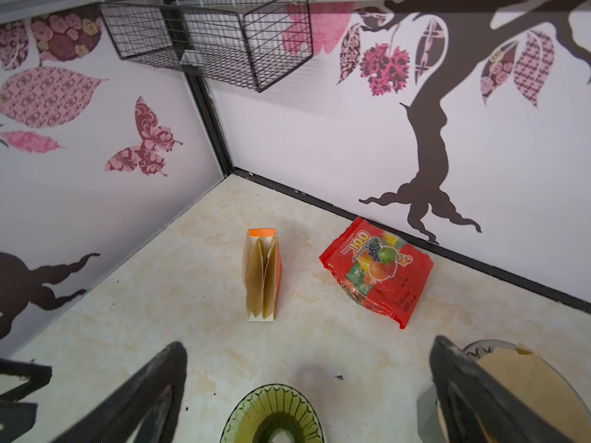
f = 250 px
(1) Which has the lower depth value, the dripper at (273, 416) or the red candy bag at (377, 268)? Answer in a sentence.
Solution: Measured from the camera, the closer of the dripper at (273, 416) and the red candy bag at (377, 268) is the dripper.
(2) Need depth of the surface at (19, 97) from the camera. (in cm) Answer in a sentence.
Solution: The surface at (19, 97) sits 43.4 cm from the camera.
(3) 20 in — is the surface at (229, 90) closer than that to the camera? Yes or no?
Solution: No
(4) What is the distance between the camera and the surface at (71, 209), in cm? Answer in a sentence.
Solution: From the lens, the surface at (71, 209) is about 55.1 cm away.
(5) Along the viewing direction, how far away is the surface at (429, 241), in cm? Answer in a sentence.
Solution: The z-distance from the camera to the surface at (429, 241) is 54.6 cm.
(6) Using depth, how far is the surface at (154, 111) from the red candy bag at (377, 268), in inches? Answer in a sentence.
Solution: A string stretched from the surface at (154, 111) to the red candy bag at (377, 268) would measure 24.2 in.
